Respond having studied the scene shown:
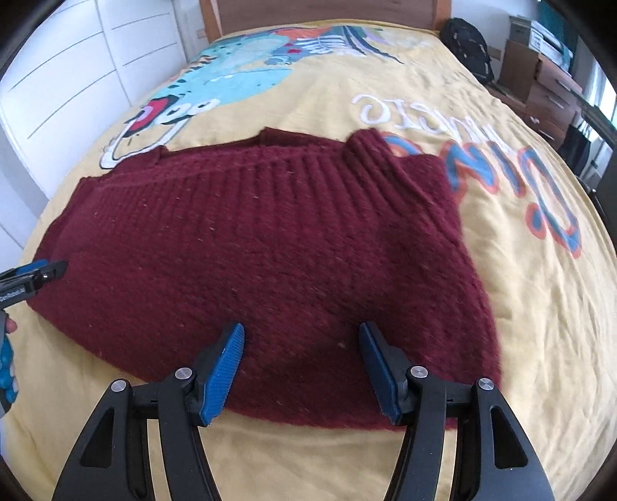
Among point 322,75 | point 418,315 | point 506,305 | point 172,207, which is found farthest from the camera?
point 322,75

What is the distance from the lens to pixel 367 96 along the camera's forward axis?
309mm

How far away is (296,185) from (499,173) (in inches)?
9.79

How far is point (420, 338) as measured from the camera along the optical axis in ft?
0.322

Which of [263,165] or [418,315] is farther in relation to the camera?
[263,165]

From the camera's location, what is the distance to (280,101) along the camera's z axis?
1.018 ft

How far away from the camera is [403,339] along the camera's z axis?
101mm

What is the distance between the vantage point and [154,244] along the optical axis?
0.148m

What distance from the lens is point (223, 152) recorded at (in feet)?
0.687

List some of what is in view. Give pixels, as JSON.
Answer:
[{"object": "black bag", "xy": [467, 50]}]

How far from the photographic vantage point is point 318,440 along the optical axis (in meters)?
0.109

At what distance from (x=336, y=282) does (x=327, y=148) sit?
11.8 cm

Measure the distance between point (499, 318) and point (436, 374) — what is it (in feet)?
0.273

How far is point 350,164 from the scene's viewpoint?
6.38 inches

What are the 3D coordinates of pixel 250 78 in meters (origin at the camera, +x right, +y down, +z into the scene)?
(-0.130, -0.444, 0.431)

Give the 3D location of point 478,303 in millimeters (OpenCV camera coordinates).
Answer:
(88, 20, 96)

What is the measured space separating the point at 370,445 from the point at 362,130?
8.94 inches

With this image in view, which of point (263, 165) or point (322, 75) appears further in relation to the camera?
point (322, 75)
